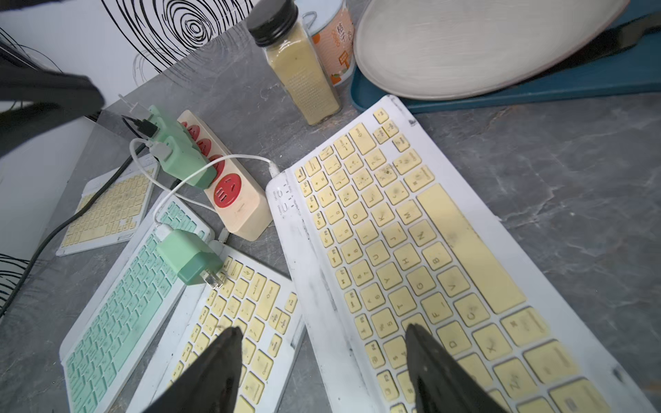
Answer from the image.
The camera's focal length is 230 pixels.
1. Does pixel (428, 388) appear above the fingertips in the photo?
No.
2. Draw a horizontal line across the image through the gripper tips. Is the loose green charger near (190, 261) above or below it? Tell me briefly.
The loose green charger near (190, 261) appears above the gripper tips in the image.
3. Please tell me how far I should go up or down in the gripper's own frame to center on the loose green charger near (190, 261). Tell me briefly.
Move 0.043 m down.
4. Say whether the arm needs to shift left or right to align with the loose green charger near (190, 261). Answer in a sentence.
With respect to the fingers, the loose green charger near (190, 261) is located on the left.
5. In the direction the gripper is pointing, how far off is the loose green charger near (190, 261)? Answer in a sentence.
The loose green charger near (190, 261) lies ahead of the gripper tips, along the gripper axis, by 0.097 m.
